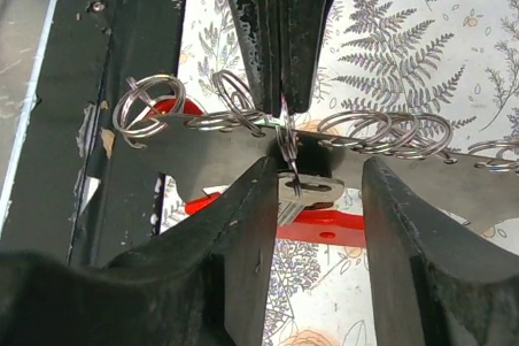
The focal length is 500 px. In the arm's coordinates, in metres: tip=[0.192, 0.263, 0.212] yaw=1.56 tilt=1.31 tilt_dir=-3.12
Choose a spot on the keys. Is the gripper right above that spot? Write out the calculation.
Keys: pixel (310, 191)
Going straight down, the gripper lands at: (323, 177)
Gap right in the picture: about -0.005 m
Gap up in the picture: about -0.002 m
Picture right, in the arm's axes = (cos(yaw), sin(yaw)) = (cos(1.56), sin(1.56)) = (0.011, 1.000)
Picture up, in the arm's axes = (-sin(yaw), cos(yaw)) = (-1.000, 0.011)
Move = gap right * picture right + gap up * picture up = -0.005 * (0.011, 1.000) + (-0.002) * (-1.000, 0.011) = (0.002, -0.005) m
New position = tip + move = (0.192, 0.263) + (0.002, -0.005) = (0.194, 0.258) m
Length of the move = sqrt(0.002^2 + (-0.005)^2) = 0.005 m
Lined up (within 0.02 m)? 0.005 < 0.02, so yes
